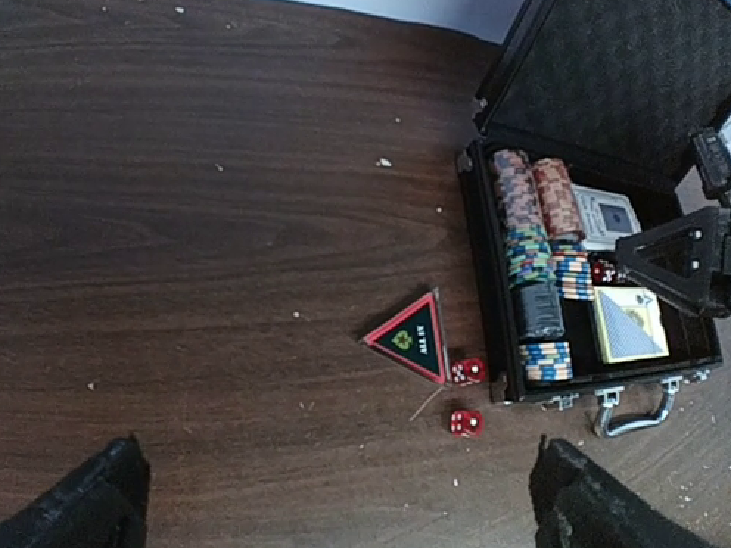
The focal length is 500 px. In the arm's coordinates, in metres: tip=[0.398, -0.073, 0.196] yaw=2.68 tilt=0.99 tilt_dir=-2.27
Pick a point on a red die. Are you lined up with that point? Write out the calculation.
Red die: at (464, 422)
Going straight down, the gripper lands at: (228, 471)
Gap right in the picture ≈ 0.147 m
Gap up in the picture ≈ 0.033 m
Picture right, in the arm's axes = (cos(yaw), sin(yaw)) = (cos(2.68), sin(2.68)) = (-0.895, 0.445)
Picture up, in the arm's axes = (-sin(yaw), cos(yaw)) = (-0.445, -0.895)
Move = gap right * picture right + gap up * picture up = 0.147 * (-0.895, 0.445) + 0.033 * (-0.445, -0.895) = (-0.146, 0.036) m
Goal = tip + move = (0.398, -0.073) + (-0.146, 0.036) = (0.252, -0.037) m
Distance to move = sqrt((-0.146)^2 + 0.036^2) = 0.150 m
Lined up (within 0.02 m)? 0.150 >= 0.02, so no
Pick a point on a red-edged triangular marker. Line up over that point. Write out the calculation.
Red-edged triangular marker: at (408, 338)
Going straight down, the gripper lands at: (228, 471)
Gap right in the picture ≈ 0.111 m
Gap up in the picture ≈ 0.089 m
Picture right, in the arm's axes = (cos(yaw), sin(yaw)) = (cos(2.68), sin(2.68)) = (-0.895, 0.445)
Picture up, in the arm's axes = (-sin(yaw), cos(yaw)) = (-0.445, -0.895)
Move = gap right * picture right + gap up * picture up = 0.111 * (-0.895, 0.445) + 0.089 * (-0.445, -0.895) = (-0.139, -0.030) m
Goal = tip + move = (0.398, -0.073) + (-0.139, -0.030) = (0.259, -0.103) m
Distance to move = sqrt((-0.139)^2 + (-0.030)^2) = 0.142 m
Lined up before the move (within 0.02 m)? 0.142 >= 0.02, so no
